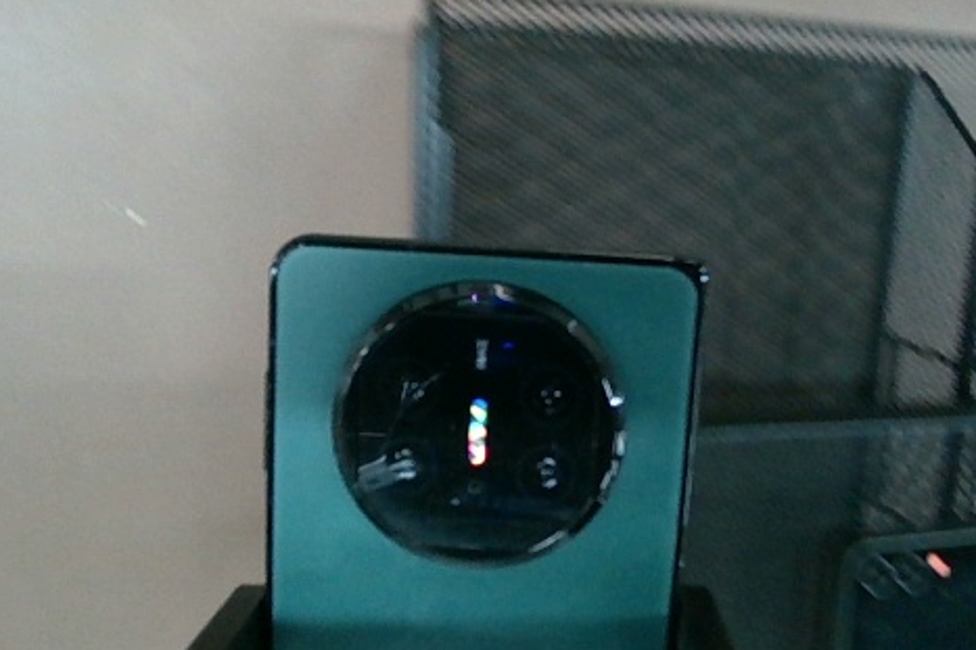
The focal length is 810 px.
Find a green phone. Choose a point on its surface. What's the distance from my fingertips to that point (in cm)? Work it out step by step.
Where the fingertips would meet: pixel (478, 619), depth: about 16.4 cm
Green phone: pixel (481, 531), depth: about 13.0 cm
Forward = object depth - fingertip depth = 13.0 - 16.4 = -3.4 cm
Right of the fingertips: about 0.3 cm
Down from the fingertips: about -2.7 cm
Total distance = sqrt(forward^2 + right^2 + down^2) = sqrt((-3.4)^2 + 0.3^2 + (-2.7)^2) = 4.4 cm
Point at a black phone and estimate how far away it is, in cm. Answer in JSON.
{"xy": [926, 625], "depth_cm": 30.9}
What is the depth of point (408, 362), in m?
0.13
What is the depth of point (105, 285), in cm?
33.2
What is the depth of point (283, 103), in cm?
33.6
